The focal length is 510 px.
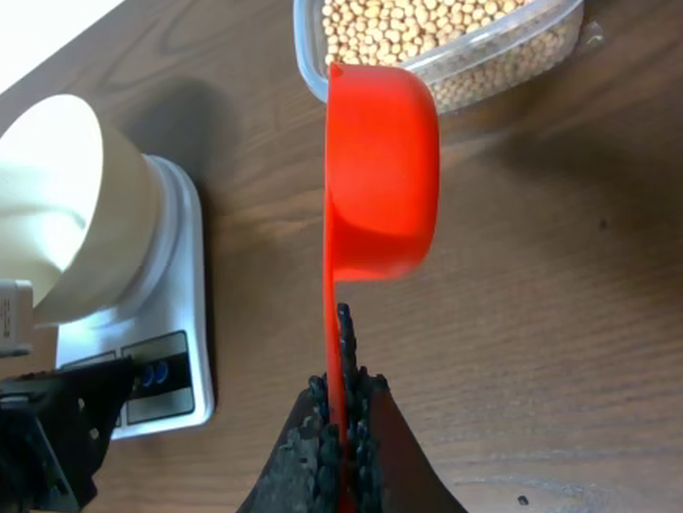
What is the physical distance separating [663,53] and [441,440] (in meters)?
0.23

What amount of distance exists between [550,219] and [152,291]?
270mm

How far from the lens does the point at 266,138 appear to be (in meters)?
0.38

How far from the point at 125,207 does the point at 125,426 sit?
16.0 cm

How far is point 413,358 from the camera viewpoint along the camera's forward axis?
282mm

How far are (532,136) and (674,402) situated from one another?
14.7 centimetres

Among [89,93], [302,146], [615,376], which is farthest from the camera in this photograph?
[89,93]

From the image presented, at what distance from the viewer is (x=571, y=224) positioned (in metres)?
0.26

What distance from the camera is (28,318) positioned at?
28.2 cm

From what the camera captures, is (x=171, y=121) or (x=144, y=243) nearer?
(x=144, y=243)

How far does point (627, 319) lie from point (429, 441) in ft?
0.37

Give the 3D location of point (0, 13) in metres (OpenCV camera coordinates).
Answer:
(-0.378, -0.270, 0.542)

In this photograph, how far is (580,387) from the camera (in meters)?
0.24

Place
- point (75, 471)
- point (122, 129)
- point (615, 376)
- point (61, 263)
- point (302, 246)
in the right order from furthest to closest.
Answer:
1. point (122, 129)
2. point (61, 263)
3. point (302, 246)
4. point (75, 471)
5. point (615, 376)

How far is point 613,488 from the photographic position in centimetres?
22.3

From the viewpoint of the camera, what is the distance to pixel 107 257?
0.31 m

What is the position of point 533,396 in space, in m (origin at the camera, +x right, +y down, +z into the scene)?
(0.093, 0.067, 0.248)

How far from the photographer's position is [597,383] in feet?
0.78

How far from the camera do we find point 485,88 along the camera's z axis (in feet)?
0.91

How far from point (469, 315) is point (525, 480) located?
8.3 centimetres

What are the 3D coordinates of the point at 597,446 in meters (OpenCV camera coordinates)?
(0.115, 0.085, 0.230)

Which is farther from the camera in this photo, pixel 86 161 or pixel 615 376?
pixel 86 161

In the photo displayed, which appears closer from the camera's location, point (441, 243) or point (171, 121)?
point (441, 243)
